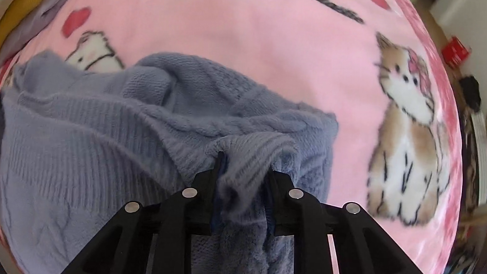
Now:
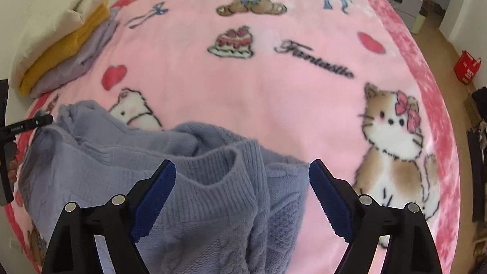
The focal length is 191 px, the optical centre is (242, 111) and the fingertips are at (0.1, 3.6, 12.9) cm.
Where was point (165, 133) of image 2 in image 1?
[125, 71]
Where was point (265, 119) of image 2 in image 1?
[263, 55]
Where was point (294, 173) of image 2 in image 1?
[318, 125]
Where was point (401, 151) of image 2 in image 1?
[417, 113]
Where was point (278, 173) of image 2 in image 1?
[295, 126]
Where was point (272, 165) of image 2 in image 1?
[284, 113]
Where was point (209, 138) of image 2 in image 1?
[188, 73]
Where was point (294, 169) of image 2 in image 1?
[316, 120]
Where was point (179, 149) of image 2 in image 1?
[143, 90]
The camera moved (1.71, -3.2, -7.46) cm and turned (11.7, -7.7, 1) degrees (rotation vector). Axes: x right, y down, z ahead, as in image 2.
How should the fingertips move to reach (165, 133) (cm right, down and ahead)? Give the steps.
Same point in image 1: (125, 71)
Lens distortion: too large to triangulate
Depth ~ 24.2 cm
Right of the camera ~ -10.4 cm
Down from the camera ~ 3.0 cm
Offset = (right, down, depth) - fingertips = (-10.4, 3.0, 24.2) - (0.1, 3.6, 12.9) = (-10.5, -0.6, 11.3) cm
Between the fingers? no
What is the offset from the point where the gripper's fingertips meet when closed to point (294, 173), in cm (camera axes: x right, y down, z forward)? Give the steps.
Same point in image 1: (318, 125)
Lens distortion: small
With the camera's turn undone = (318, 125) rotated by (-11.7, 7.7, -1) degrees = (354, 166)
Shift in x = 354 - 294 = 60 px
Pixels from centre = 354 - 242 = 112 px
Depth = (focal length * move right - pixels from centre * move ahead) / shift = (191 * 1.71 - 112 * (-7.46)) / 60 = (326.61 - (-835.52)) / 60 = 1162.13 / 60 = 19.4 cm
Right of the camera ~ 5.6 cm
Down from the camera ~ 6.7 cm
Offset = (right, down, depth) - fingertips = (5.6, 6.7, 19.4) - (0.1, 3.6, 12.9) = (5.5, 3.1, 6.5) cm
Between the fingers? no
